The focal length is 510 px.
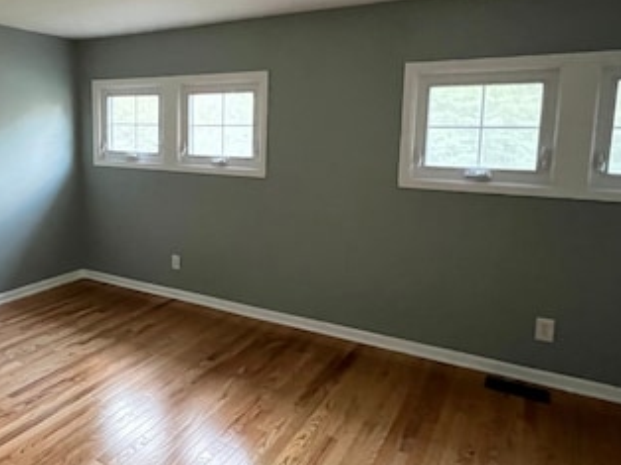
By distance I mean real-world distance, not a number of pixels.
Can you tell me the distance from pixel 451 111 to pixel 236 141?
148 centimetres

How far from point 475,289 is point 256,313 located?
4.93 ft

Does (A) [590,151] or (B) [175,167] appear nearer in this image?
(A) [590,151]

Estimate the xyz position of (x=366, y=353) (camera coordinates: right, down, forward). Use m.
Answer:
(0.31, 0.77, 3.57)

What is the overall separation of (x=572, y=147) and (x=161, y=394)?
2575 millimetres

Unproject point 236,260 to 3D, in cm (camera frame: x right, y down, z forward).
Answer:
(-61, 21, 395)

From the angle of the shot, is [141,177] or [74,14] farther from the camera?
[141,177]

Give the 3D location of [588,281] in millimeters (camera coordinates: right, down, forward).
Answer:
(1401, 241, 3208)

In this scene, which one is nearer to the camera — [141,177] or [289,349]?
[289,349]

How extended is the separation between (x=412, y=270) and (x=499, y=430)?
1008mm

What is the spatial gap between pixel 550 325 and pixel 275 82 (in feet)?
7.25

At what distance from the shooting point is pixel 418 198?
3428mm

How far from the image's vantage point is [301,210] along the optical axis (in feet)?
12.2

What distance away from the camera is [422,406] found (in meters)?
2.98

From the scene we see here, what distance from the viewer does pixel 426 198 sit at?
3415mm

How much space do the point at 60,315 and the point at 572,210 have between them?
11.1 ft

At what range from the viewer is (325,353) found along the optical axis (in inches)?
138

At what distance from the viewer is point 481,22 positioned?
3.16m

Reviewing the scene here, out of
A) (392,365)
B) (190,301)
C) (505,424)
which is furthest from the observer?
(190,301)

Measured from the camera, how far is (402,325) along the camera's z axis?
3593mm

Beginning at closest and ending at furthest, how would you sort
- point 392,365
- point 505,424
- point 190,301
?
point 505,424 < point 392,365 < point 190,301

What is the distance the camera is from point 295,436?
8.39 feet

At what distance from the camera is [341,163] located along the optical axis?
3550mm
